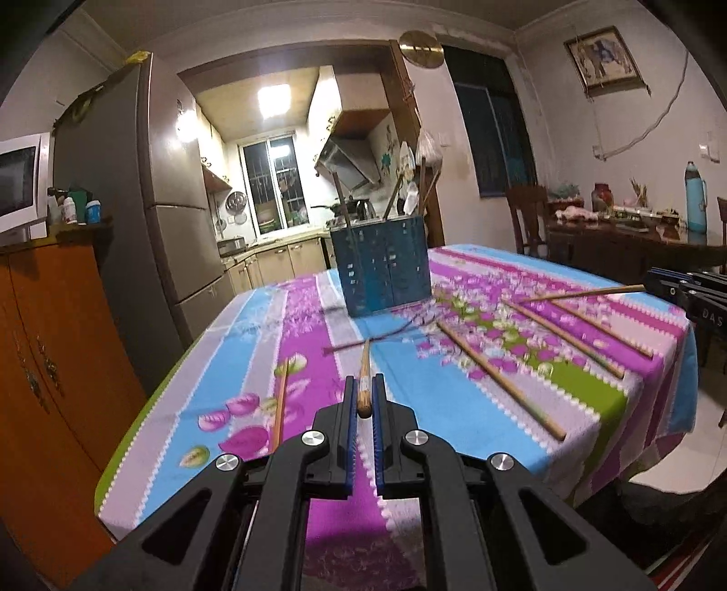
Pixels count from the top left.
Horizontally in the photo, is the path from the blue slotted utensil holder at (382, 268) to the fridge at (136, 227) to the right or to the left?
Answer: Left.
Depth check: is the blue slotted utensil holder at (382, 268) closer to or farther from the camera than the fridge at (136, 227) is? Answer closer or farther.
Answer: Closer.
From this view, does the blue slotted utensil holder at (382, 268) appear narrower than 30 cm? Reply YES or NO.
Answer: YES.
